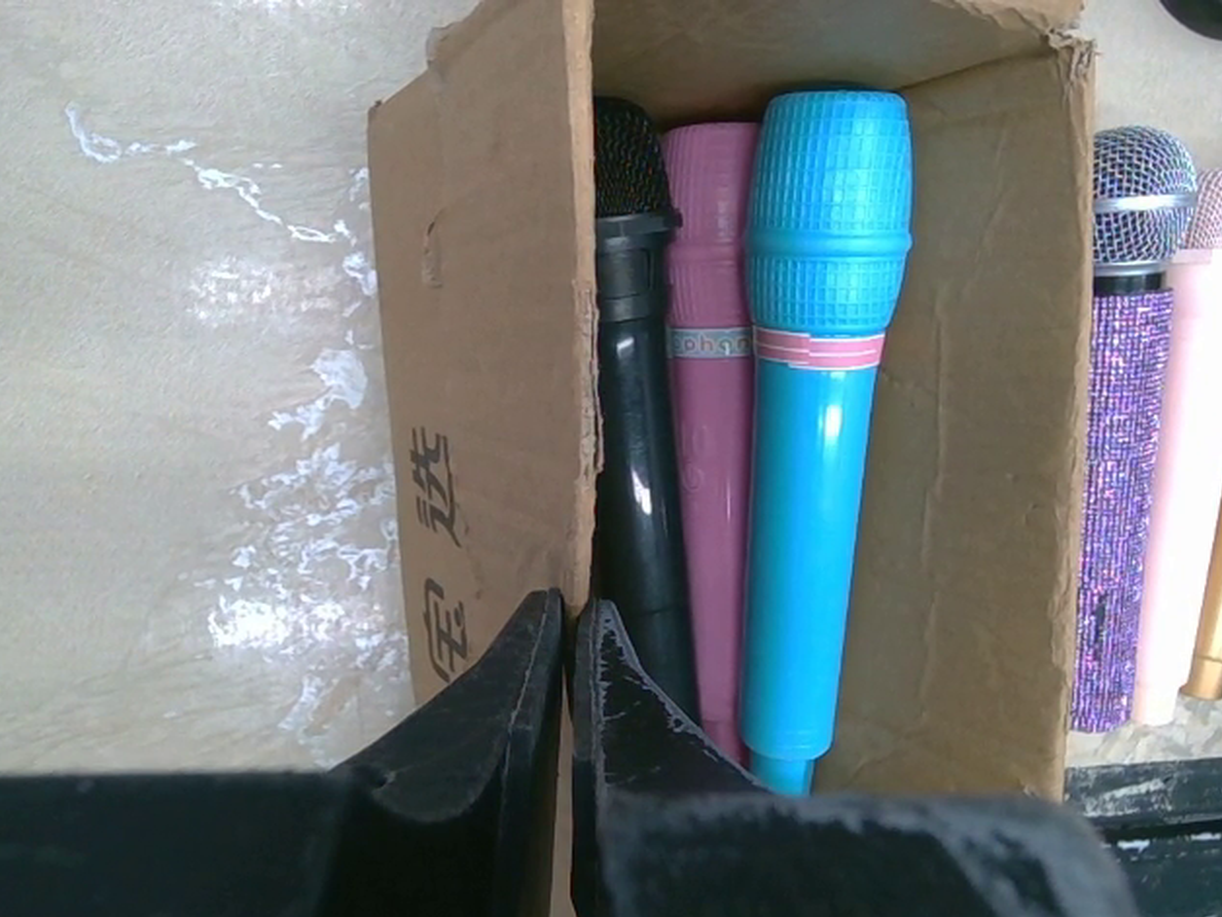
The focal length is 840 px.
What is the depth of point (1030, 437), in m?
0.22
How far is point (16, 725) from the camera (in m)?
0.28
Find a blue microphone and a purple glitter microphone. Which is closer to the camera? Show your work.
Blue microphone: at (831, 203), depth ≈ 21.5 cm
Purple glitter microphone: at (1141, 160), depth ≈ 29.1 cm
Compare the depths: 21.5 < 29.1
Closer to the camera: blue microphone
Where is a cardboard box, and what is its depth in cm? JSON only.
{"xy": [481, 135], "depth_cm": 16.6}
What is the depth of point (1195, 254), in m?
0.31
